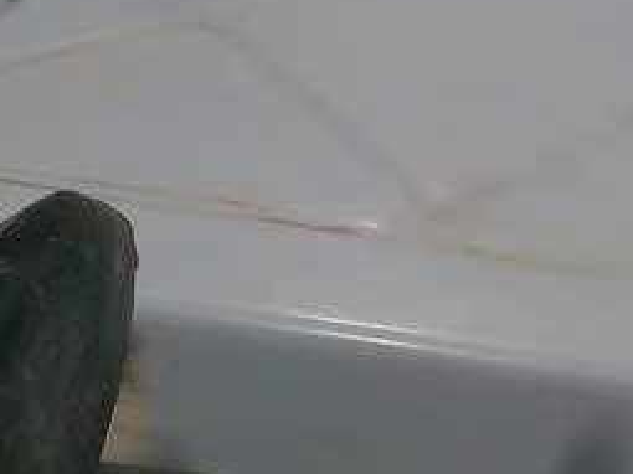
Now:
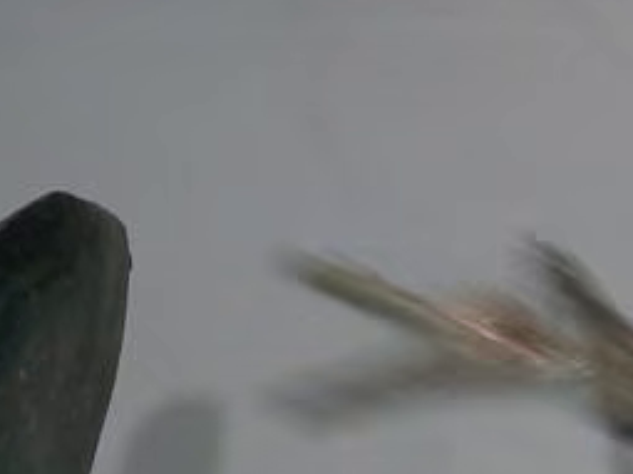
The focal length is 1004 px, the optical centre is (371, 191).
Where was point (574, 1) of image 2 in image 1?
out of view
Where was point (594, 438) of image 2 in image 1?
out of view
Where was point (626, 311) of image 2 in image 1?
out of view
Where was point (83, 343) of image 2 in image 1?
on the gripper
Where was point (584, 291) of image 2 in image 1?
out of view
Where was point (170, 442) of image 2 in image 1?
out of view
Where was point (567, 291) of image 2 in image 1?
out of view
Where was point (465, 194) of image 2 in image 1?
out of view
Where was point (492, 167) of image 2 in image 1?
out of view
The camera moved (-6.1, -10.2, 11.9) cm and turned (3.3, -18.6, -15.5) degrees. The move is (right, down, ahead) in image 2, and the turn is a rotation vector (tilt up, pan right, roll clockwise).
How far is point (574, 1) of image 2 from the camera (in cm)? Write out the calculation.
Same point in image 1: out of view, so can't triangulate
Estimated depth ≈ 39.4 cm
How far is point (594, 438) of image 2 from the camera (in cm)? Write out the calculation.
Same point in image 1: out of view, so can't triangulate
Estimated depth ≈ 18.3 cm
